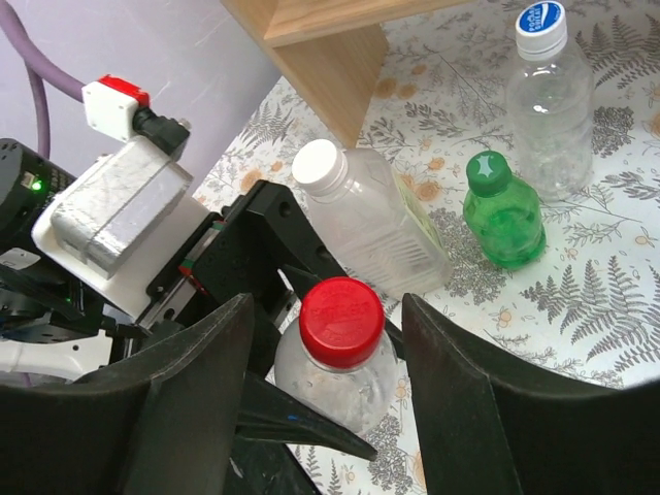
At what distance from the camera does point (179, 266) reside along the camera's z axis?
179mm

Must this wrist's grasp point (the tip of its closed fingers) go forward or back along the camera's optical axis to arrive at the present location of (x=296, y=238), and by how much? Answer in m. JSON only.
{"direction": "forward", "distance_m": 0.053}

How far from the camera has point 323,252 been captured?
8.43 inches

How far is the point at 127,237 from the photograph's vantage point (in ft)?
0.419

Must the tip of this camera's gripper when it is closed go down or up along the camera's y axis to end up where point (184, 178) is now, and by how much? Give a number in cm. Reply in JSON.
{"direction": "up", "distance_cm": 4.5}

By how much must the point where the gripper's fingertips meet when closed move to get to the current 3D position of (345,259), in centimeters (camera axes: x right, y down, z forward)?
(1.5, -1.3, 21.3)

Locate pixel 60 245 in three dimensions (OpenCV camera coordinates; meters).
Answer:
(-0.094, -0.002, 0.140)

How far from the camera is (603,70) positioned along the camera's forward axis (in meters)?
0.449

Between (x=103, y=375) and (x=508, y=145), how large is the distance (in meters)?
0.495

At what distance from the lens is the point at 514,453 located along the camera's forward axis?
59 millimetres

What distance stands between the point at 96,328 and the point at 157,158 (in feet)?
0.605

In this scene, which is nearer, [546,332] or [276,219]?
[276,219]

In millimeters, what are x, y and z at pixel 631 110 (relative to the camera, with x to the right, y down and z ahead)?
(315, -148, 419)

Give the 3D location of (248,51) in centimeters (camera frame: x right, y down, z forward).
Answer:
(-15.2, -37.1, 74.2)

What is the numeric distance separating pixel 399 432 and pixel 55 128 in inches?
25.42

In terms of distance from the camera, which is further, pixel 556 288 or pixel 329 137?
pixel 329 137

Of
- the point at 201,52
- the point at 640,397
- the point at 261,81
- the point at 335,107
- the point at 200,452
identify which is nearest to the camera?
the point at 640,397

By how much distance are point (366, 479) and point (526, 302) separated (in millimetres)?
244

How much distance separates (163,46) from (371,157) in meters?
0.511

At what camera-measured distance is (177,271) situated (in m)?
0.182

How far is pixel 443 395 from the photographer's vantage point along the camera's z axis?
0.304ft

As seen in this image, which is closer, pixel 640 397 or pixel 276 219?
pixel 640 397

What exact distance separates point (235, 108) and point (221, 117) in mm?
33

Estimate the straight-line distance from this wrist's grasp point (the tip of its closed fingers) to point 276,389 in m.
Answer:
0.061

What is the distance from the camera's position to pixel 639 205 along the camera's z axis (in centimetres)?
38.3

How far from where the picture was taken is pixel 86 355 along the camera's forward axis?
45.1 centimetres

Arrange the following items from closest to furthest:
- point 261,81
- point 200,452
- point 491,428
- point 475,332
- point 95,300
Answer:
1. point 491,428
2. point 200,452
3. point 95,300
4. point 475,332
5. point 261,81
